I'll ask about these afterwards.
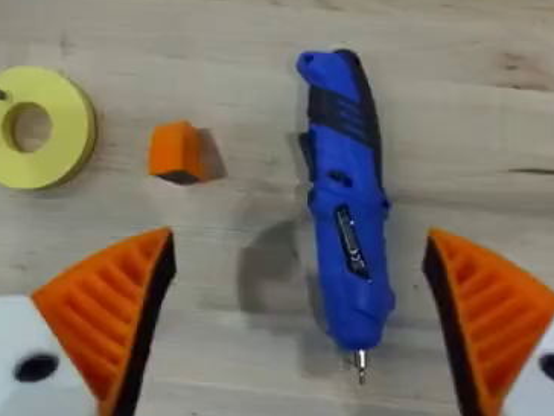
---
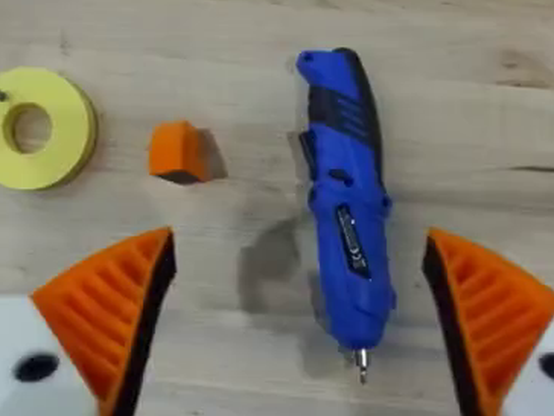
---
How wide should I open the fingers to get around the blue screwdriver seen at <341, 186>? 5.1cm
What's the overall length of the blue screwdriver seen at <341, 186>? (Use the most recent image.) 20.5cm
